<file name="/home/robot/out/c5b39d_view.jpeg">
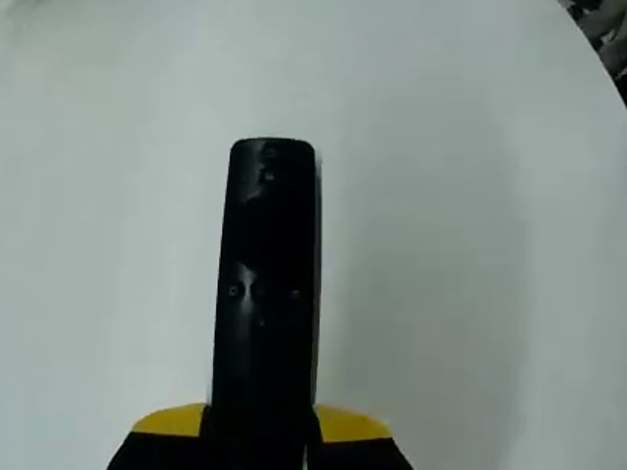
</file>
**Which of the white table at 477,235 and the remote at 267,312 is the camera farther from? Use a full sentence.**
As for the white table at 477,235 and the remote at 267,312, the farther away is the white table.

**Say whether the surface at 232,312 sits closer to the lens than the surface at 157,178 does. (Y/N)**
Y

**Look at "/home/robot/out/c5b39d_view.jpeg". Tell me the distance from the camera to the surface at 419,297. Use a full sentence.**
Measured from the camera, the surface at 419,297 is 143 mm away.

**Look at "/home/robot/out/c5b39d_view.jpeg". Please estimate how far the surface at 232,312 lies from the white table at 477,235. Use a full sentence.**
Between the surface at 232,312 and the white table at 477,235, the distance is 126 mm.

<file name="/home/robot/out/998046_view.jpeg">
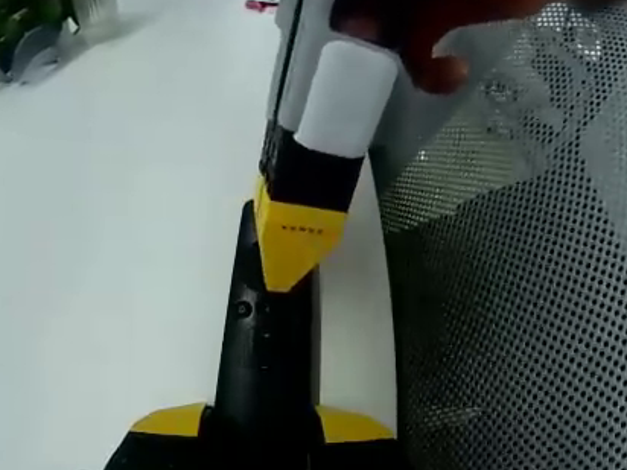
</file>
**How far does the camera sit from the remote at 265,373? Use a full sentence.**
The remote at 265,373 is at a depth of 119 mm.

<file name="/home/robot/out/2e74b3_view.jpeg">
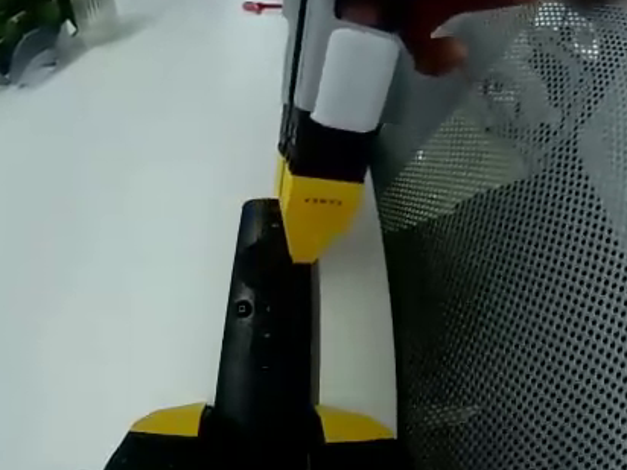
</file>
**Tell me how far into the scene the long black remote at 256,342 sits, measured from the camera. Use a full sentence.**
Looking through the camera, the long black remote at 256,342 is about 129 mm away.

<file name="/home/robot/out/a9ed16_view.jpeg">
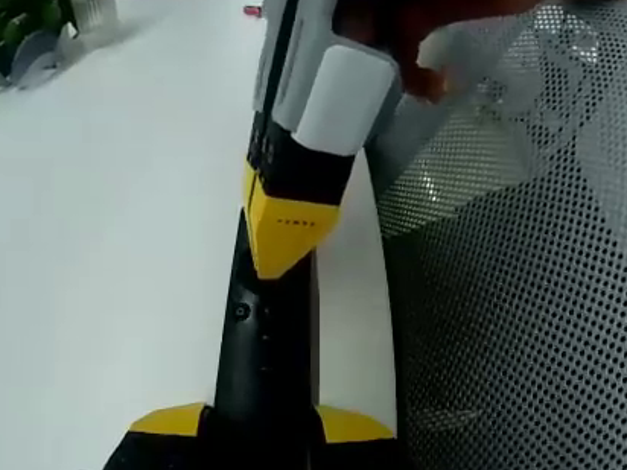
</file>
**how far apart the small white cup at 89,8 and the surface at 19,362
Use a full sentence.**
The straight-line distance between the small white cup at 89,8 and the surface at 19,362 is 594 mm.

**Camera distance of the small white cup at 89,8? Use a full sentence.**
From the lens, the small white cup at 89,8 is about 361 mm away.

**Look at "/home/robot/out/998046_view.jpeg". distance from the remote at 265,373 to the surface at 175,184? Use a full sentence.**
The remote at 265,373 and the surface at 175,184 are 138 mm apart.

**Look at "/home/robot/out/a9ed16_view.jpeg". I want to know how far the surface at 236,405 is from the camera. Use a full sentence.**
The surface at 236,405 sits 110 mm from the camera.

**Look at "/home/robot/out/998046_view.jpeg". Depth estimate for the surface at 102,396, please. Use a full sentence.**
From where the picture was taken, the surface at 102,396 is about 110 mm away.

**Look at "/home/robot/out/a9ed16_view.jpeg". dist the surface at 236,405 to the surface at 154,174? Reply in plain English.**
Straight-line distance, the surface at 236,405 to the surface at 154,174: 167 mm.

